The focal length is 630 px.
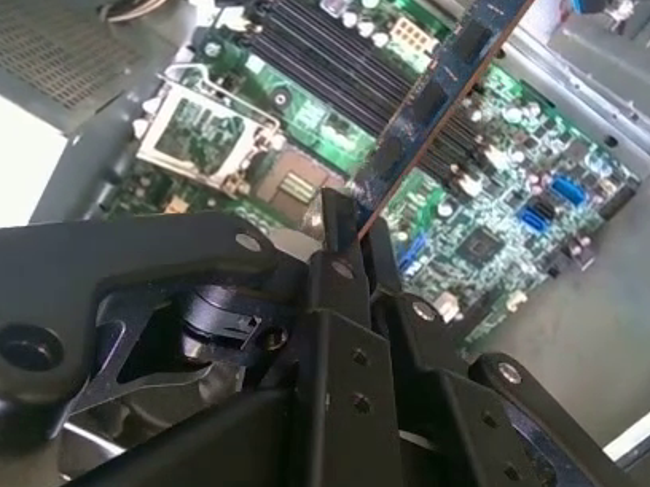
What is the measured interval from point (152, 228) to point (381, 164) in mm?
70

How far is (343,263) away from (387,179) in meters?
0.029

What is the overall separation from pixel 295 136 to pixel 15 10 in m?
0.151

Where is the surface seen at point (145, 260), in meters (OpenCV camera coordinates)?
(-0.027, 0.002, 0.094)

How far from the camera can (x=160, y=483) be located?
0.216 feet

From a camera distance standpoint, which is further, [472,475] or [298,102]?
[298,102]

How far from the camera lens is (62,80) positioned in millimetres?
236

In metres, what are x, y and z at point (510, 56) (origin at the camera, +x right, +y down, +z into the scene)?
(0.099, -0.100, 0.336)

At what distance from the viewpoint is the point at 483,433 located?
8.5 cm

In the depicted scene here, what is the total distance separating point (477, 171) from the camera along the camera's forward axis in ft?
1.148

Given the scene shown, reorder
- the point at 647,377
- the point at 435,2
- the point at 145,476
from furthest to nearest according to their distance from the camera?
the point at 435,2, the point at 647,377, the point at 145,476

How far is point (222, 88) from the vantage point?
33.0 cm

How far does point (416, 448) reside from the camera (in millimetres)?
89

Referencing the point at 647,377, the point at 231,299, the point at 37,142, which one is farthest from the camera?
the point at 647,377

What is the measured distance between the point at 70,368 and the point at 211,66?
0.944 ft

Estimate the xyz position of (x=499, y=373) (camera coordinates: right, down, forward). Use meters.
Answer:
(0.031, 0.023, 0.113)

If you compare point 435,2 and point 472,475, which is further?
point 435,2

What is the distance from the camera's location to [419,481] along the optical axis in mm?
83

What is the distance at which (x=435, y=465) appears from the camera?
0.281ft

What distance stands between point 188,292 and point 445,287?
12.10 inches

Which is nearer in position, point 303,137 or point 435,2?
point 435,2

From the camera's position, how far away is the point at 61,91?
0.228m

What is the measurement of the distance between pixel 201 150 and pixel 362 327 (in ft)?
0.900
